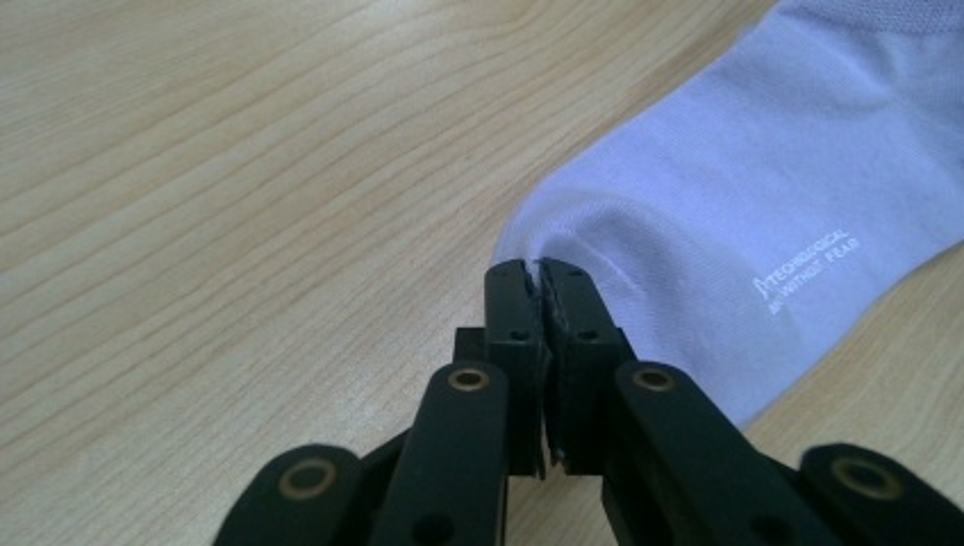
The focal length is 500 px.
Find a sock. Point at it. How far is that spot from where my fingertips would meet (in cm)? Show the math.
Where the fingertips would meet: pixel (524, 306), depth ~ 11.4 cm
Sock: pixel (758, 203), depth ~ 13.9 cm
Forward = object depth - fingertip depth = 13.9 - 11.4 = 2.5 cm
Right of the fingertips ~ 6.9 cm
Down from the fingertips ~ -2.7 cm
Straight-line distance = sqrt(forward**2 + right**2 + down**2) = sqrt(2.5**2 + 6.9**2 + (-2.7)**2) = 7.8 cm
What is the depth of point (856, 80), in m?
0.161
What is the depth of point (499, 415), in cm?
6.4
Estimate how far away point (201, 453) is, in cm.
11.4
